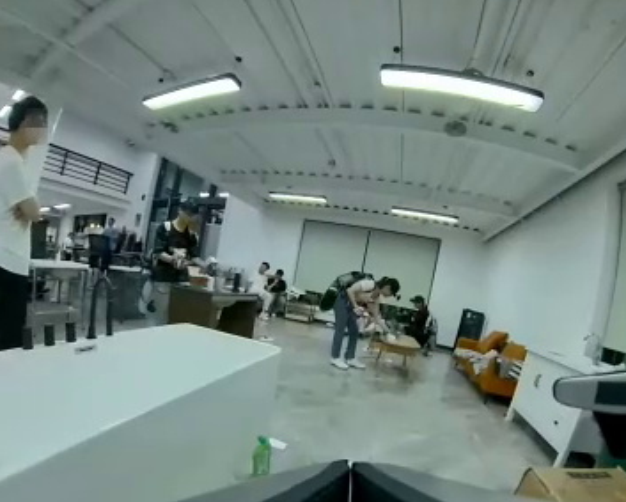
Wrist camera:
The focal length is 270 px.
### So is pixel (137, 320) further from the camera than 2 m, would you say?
yes

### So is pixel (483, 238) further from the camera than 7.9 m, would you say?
no

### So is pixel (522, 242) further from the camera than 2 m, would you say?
yes

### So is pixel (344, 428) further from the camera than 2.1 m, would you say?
no

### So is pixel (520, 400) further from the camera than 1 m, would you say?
yes

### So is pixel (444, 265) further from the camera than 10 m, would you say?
no

